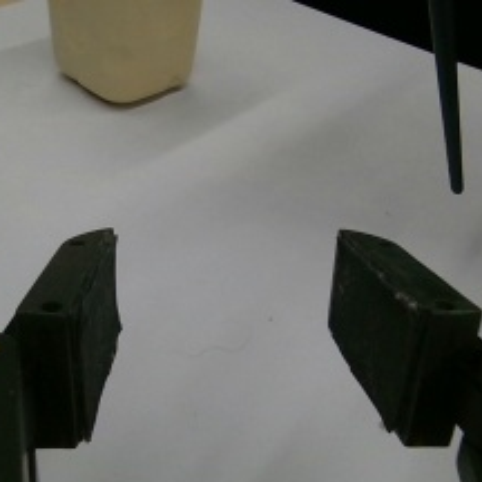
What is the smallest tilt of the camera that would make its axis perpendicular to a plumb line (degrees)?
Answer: 41
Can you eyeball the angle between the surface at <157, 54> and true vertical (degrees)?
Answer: 3
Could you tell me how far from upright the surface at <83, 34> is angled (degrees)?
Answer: 2
